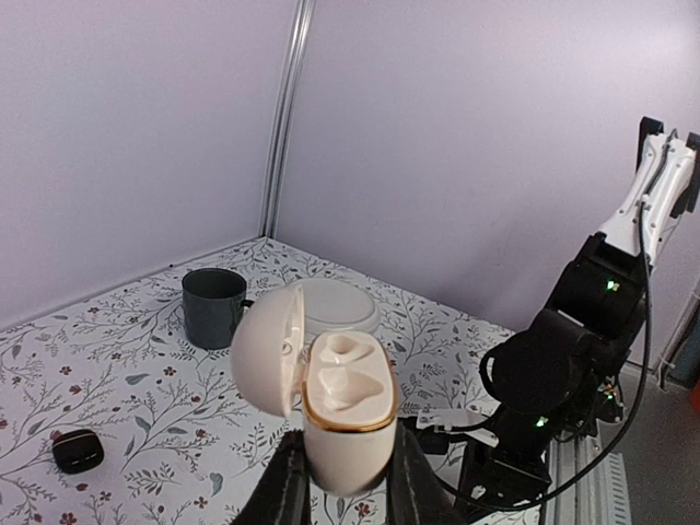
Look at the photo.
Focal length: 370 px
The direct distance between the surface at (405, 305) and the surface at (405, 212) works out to twenty centimetres.
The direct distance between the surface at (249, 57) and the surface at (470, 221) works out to fifty-eight centimetres.
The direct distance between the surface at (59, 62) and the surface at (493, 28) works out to seventy-six centimetres.
